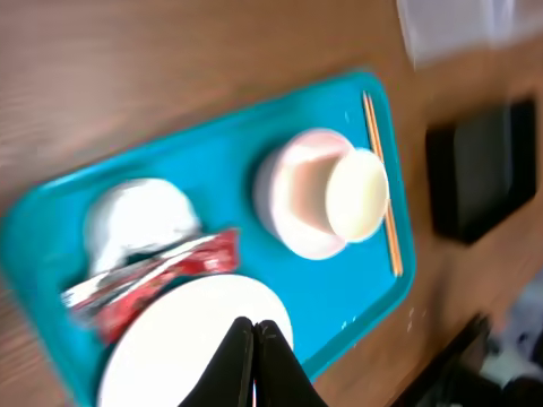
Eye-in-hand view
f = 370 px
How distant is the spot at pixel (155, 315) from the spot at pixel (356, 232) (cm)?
roughly 18.2 cm

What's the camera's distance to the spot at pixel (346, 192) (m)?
About 0.304 m.

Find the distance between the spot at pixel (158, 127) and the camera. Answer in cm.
Approximately 29.8 cm.

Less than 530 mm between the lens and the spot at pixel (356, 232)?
yep

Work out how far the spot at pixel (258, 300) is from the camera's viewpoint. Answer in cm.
It's about 35.7 cm away.

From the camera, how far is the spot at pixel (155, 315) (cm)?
About 29.7 cm.

